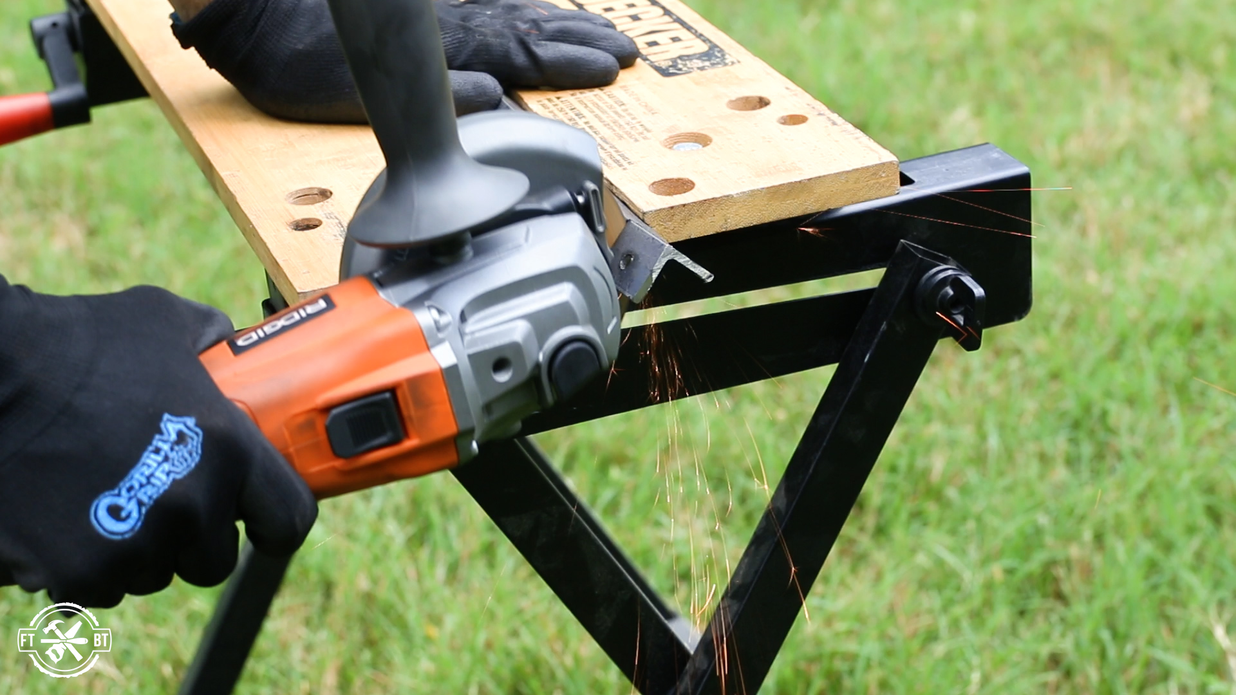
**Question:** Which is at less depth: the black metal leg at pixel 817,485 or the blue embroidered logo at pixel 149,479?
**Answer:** the blue embroidered logo

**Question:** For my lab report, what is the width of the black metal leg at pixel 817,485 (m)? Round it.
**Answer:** roughly 0.04 m

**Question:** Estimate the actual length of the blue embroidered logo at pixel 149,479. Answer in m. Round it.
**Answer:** roughly 0.06 m

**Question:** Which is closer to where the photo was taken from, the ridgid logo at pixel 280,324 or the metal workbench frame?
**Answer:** the ridgid logo

